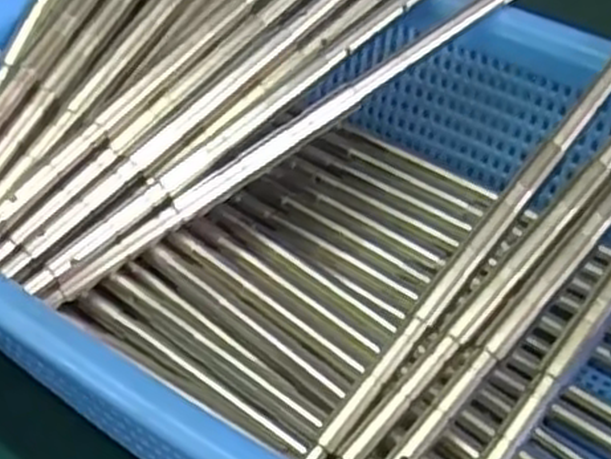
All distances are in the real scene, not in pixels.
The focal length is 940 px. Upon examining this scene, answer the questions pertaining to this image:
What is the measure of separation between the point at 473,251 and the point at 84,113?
14.4 cm

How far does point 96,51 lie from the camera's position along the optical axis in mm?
336

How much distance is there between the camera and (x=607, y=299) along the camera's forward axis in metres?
0.260

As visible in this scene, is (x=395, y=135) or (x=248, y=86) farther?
(x=395, y=135)

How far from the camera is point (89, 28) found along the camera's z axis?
338mm

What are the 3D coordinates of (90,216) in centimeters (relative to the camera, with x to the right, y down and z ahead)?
(-7.2, -0.4, 31.2)

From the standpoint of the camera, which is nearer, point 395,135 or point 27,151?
point 27,151

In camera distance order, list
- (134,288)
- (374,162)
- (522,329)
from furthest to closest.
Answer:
(374,162) > (134,288) > (522,329)

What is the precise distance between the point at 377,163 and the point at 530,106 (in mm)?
65

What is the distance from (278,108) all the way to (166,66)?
0.045 metres

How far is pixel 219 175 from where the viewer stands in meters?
0.315

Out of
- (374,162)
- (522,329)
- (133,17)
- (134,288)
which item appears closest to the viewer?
(522,329)

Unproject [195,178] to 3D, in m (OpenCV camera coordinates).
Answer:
(-0.037, -0.017, 0.315)

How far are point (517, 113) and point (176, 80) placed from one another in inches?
4.97

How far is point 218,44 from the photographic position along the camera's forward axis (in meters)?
0.340

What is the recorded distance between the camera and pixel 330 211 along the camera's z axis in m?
0.361

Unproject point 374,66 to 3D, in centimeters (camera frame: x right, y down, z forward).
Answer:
(2.4, -5.7, 33.1)

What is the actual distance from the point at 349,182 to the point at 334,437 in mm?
141

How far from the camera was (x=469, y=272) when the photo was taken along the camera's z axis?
0.276 metres

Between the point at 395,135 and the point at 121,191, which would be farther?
the point at 395,135

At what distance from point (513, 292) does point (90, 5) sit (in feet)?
0.604

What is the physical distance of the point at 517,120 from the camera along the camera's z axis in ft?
1.164

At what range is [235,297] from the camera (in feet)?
0.995
